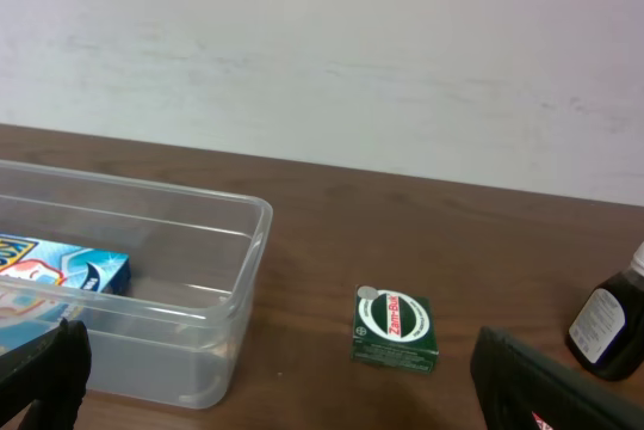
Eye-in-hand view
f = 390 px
In the image, the sideways direction away from the green Zam-Buk box @ (394, 333) for the gripper is left.
The green Zam-Buk box @ (394, 333), compared to the bottle, appears on the left side in the image.
